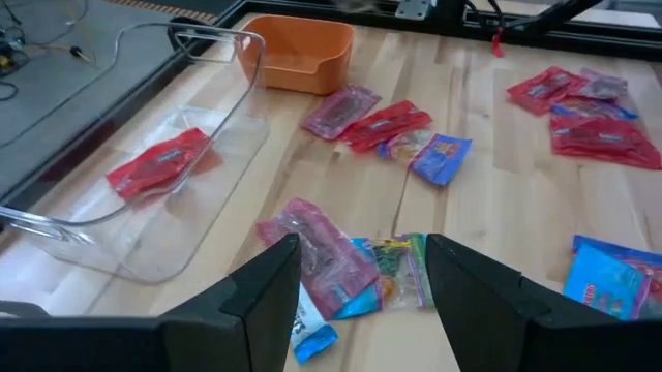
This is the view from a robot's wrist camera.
> am i right that pixel column 188, row 251 is further from camera than pixel column 263, row 318
True or false?
True.
> how far away is pixel column 188, row 251 from pixel column 263, row 318
I need it in cm. A rough figure will do. Answer in a sentence.
The direct distance between pixel column 263, row 318 and pixel column 188, row 251 works out to 27 cm.
> camera to pixel column 260, row 176 distance pls
I need it in cm. A rough figure will do. Answer in a sentence.
Pixel column 260, row 176 has a depth from the camera of 36 cm.
> how far apart pixel column 27, row 44 and pixel column 44, row 50
I need it in cm. A rough figure will do. Answer in a sentence.
A string stretched from pixel column 27, row 44 to pixel column 44, row 50 would measure 18 cm.
> Now find how far pixel column 260, row 176 is from pixel column 420, row 22. I need it in cm. A rough figure will do. Answer in a sentence.
Pixel column 420, row 22 and pixel column 260, row 176 sit about 40 cm from each other.
